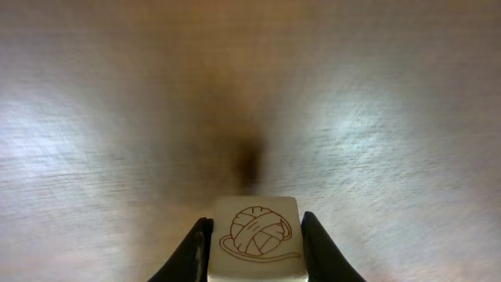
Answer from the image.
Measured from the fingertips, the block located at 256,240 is 2 cm away.
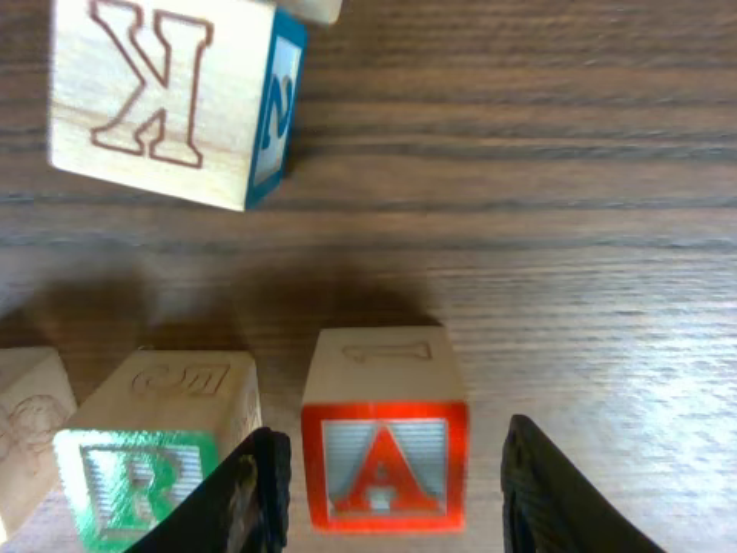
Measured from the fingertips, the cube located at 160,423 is 4 cm away.
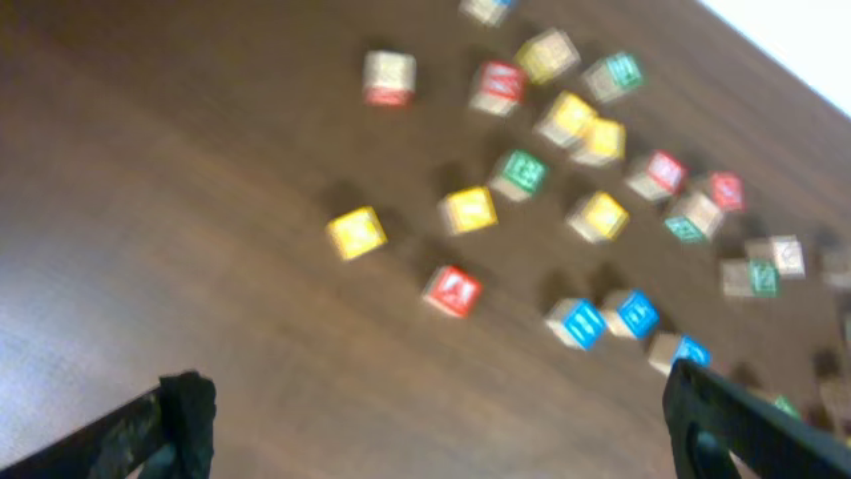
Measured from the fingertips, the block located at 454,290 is 24 cm away.
